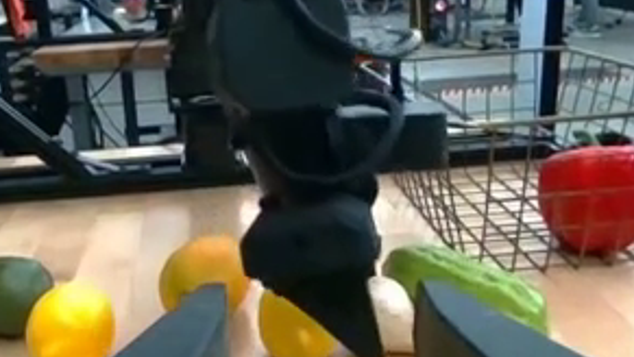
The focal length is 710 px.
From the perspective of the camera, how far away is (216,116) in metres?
0.759

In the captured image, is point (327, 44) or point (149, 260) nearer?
point (327, 44)

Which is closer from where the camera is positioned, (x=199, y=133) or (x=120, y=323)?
(x=120, y=323)

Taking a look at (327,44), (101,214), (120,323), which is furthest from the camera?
(101,214)

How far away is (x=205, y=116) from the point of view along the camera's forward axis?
75.6 centimetres

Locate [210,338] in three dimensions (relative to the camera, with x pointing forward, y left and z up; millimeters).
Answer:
(85, 13, -19)

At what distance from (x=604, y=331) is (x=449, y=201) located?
0.238m

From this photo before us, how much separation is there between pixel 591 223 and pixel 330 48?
1.115 ft

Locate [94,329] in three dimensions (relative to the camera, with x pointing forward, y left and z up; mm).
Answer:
(423, 137, -93)

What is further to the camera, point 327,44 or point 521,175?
point 521,175

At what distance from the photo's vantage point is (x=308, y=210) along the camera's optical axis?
33.1cm

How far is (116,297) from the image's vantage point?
0.539 m

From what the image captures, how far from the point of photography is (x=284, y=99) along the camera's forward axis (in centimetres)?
29.9

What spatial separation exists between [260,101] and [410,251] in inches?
8.72

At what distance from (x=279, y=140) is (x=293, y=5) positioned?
0.210 feet

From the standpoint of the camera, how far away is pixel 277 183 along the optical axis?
1.102 feet

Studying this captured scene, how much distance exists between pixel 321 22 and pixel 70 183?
567 mm

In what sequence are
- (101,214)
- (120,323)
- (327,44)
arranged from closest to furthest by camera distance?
(327,44) → (120,323) → (101,214)

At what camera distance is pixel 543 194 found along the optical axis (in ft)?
1.908

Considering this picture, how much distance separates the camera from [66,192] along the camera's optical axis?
0.786 m

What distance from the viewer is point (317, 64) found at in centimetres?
30.2

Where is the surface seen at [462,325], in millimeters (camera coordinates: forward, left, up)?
(91, -18, -19)
